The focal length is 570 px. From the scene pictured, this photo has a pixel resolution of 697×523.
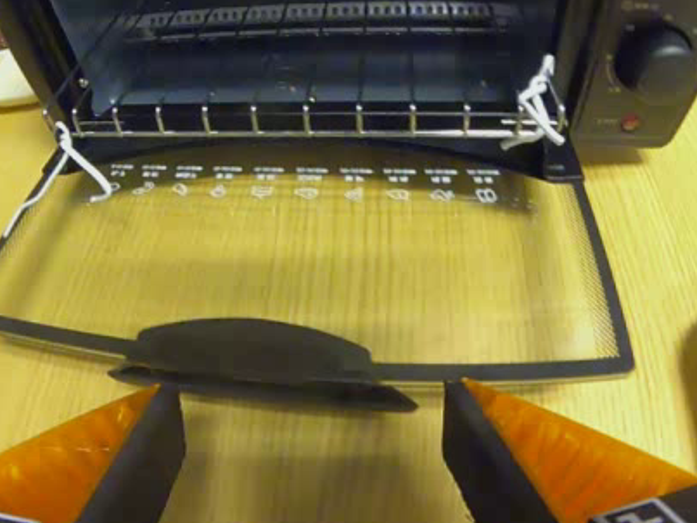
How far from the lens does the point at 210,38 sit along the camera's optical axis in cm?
31.8

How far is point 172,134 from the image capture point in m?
0.246

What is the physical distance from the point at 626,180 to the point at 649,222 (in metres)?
0.033

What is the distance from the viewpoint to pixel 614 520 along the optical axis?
0.077 m

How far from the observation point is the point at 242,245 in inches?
10.48

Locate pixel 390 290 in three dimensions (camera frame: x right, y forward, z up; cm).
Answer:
(1.8, 24.9, -1.5)

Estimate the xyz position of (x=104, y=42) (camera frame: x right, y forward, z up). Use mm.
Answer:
(-136, 273, 137)

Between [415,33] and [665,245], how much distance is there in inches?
7.68

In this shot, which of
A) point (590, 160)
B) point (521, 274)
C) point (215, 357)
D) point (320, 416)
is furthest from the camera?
point (590, 160)

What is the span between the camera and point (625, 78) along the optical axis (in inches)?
8.41

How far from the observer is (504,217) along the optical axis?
0.888ft

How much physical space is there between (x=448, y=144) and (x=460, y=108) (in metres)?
0.019

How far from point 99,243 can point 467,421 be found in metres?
0.215

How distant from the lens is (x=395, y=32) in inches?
12.06

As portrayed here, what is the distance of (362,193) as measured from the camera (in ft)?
0.924

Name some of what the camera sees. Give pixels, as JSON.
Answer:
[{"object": "glass door", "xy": [298, 269]}, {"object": "wire rack", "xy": [306, 18]}]

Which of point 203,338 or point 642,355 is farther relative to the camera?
point 642,355

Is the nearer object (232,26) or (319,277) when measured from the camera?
(319,277)
